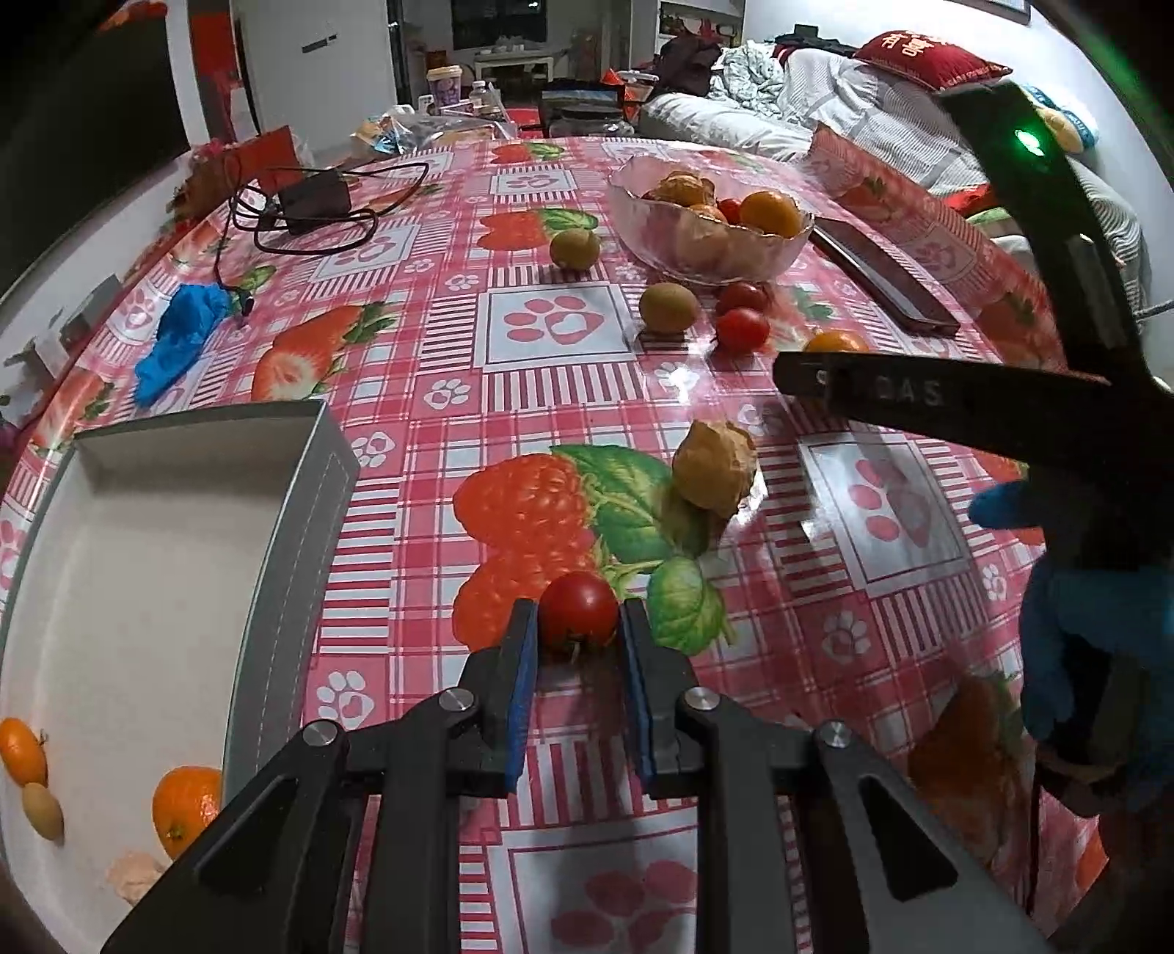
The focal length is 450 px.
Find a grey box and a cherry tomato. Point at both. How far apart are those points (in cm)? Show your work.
Grey box: pixel (294, 514), depth ≈ 10.8 cm
Cherry tomato: pixel (578, 611), depth ≈ 10.7 cm
Difference across the image ≈ 8.2 cm
Depth difference = 10.8 - 10.7 = 0.1 cm
Straight-line distance = sqrt(difference across the image^2 + depth difference^2) = sqrt(8.2^2 + 0.1^2) = 8.2 cm
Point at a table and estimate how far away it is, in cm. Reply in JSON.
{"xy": [456, 353], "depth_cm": 19.1}
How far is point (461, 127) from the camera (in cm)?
61.0
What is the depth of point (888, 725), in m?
0.103
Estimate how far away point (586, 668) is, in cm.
11.9
